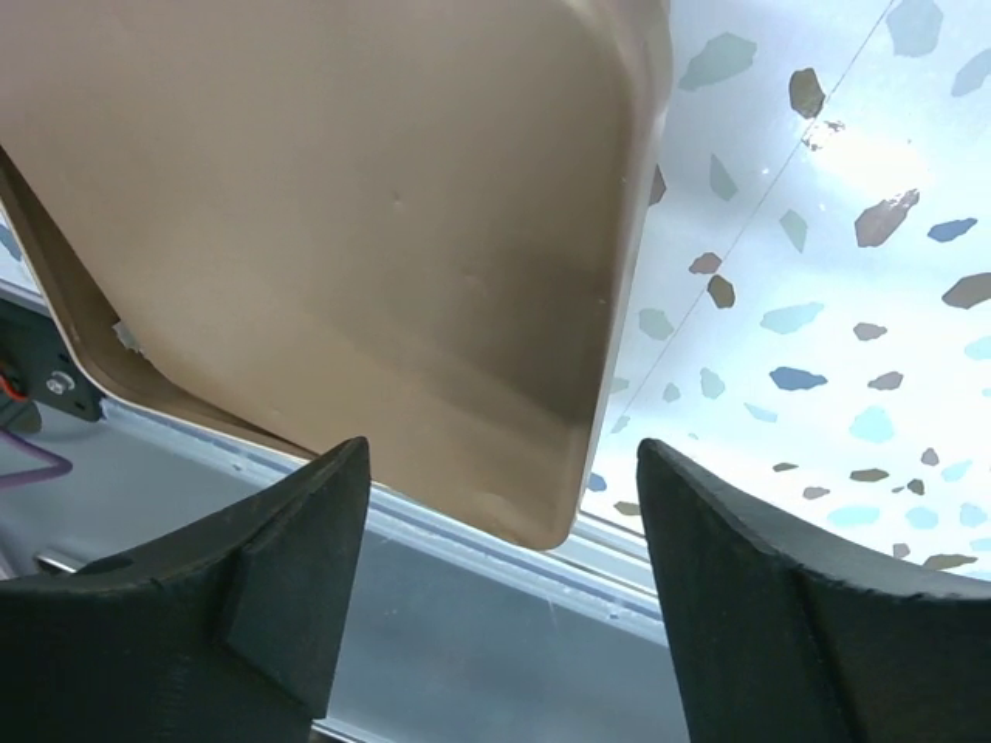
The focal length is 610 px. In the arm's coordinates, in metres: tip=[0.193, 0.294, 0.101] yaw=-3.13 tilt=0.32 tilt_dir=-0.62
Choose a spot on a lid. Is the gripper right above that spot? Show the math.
Lid: at (356, 215)
Where the gripper would land: (514, 421)
Offset right in the image: about -0.032 m
Offset up in the image: about 0.056 m
Image right, in the arm's axes = (cos(yaw), sin(yaw)) = (cos(-3.13), sin(-3.13)) = (-1.000, -0.012)
Image up, in the arm's axes = (-sin(yaw), cos(yaw)) = (0.012, -1.000)
Move = offset right * image right + offset up * image up = -0.032 * (-1.000, -0.012) + 0.056 * (0.012, -1.000) = (0.033, -0.056) m
New position = tip + move = (0.193, 0.294) + (0.033, -0.056) = (0.226, 0.238) m
Distance to move = sqrt(0.033^2 + (-0.056)^2) = 0.065 m
Lined up (within 0.02 m)? 0.065 >= 0.02, so no
